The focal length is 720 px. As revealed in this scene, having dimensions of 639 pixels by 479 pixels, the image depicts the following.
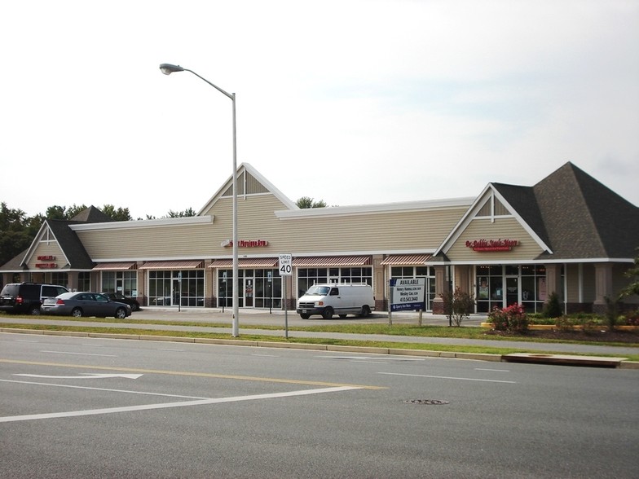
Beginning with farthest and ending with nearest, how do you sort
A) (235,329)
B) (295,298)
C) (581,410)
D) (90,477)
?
(295,298) → (235,329) → (581,410) → (90,477)

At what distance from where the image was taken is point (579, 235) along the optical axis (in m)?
36.8

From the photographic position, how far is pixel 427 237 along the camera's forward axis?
143 ft

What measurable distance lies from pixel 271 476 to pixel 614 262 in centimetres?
3163

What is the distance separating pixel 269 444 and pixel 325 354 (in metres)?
12.3

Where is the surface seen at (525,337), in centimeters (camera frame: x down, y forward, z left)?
(348, 2569, -730)

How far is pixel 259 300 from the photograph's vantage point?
51594 millimetres

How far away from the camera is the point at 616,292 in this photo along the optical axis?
3659 centimetres

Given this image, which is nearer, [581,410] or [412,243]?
[581,410]

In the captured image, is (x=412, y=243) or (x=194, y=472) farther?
(x=412, y=243)

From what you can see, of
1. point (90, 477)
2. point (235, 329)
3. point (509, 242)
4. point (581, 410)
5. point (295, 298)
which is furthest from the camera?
point (295, 298)

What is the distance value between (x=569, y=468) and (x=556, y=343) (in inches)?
680

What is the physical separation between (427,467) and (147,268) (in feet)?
168

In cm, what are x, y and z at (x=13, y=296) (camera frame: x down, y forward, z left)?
(336, 4241, 1791)

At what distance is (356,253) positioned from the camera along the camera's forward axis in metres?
46.5

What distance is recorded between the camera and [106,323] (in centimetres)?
3391

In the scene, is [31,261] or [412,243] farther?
[31,261]

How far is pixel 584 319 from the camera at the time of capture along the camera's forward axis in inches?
1154

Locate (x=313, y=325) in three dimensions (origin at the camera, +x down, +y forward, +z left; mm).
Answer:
(3838, 32344, 273)

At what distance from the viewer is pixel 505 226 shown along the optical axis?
127 feet

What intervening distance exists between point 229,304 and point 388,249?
14217 mm

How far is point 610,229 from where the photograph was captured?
122 ft

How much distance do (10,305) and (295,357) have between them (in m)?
28.6
